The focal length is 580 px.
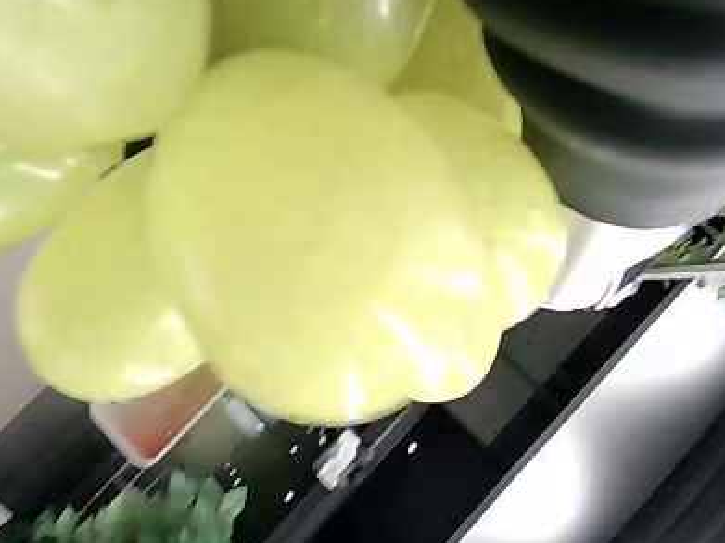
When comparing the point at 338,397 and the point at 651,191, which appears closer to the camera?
the point at 338,397

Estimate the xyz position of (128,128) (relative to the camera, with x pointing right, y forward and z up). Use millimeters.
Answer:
(-24, 58, 15)

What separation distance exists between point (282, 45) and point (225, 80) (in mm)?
11

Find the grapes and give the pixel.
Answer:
[282, 228]

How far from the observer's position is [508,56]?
0.275 feet

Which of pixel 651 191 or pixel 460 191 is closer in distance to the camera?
pixel 460 191

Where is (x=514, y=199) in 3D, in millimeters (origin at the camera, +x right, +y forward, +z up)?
(19, 74, 9)

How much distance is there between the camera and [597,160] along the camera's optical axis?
3.40 inches

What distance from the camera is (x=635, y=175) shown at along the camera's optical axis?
88 millimetres

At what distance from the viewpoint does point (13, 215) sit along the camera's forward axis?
0.064 m

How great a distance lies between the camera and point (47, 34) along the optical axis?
0.150 feet

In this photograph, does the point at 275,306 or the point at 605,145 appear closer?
the point at 275,306

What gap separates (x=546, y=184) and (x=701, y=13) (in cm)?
2.5

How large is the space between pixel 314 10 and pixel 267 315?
0.118 ft

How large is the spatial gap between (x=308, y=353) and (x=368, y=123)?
0.075 feet

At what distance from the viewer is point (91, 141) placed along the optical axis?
58mm

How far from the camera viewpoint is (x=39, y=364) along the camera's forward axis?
0.072 metres

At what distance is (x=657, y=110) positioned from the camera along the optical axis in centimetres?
7.6
